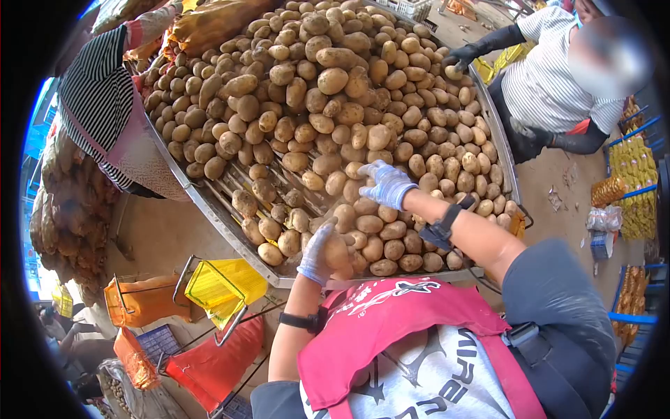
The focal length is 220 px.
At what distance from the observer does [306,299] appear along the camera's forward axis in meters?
0.355

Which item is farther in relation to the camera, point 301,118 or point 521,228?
point 521,228

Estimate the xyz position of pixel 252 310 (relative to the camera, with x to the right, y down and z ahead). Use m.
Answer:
(-0.653, 0.693, 1.246)

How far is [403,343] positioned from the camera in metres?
0.181

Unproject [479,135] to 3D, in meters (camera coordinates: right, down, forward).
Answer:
(0.412, -0.232, 0.551)

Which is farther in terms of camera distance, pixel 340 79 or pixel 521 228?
pixel 521 228

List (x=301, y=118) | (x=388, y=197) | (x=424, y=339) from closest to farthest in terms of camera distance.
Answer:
(x=424, y=339), (x=388, y=197), (x=301, y=118)

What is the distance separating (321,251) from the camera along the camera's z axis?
0.385 metres

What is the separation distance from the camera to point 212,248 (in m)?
1.355

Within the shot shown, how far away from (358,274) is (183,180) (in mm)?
546

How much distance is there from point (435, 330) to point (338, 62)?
526 mm

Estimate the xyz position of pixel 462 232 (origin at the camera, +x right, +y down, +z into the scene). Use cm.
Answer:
(18.7, 3.8, 31.1)

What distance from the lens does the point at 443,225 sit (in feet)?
1.102

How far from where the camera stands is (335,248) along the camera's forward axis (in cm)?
39.6

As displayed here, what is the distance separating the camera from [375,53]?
1.776 ft

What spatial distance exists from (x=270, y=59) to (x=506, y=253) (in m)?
0.673

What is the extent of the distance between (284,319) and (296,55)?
59.4 cm

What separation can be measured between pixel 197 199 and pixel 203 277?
360 mm

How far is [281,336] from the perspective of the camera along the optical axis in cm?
31.2

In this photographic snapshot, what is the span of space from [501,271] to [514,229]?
56.2 cm

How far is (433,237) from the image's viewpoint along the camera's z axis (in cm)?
38.4

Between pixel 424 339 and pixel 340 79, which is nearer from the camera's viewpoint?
pixel 424 339

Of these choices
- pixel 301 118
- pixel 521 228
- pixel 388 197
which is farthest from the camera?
pixel 521 228
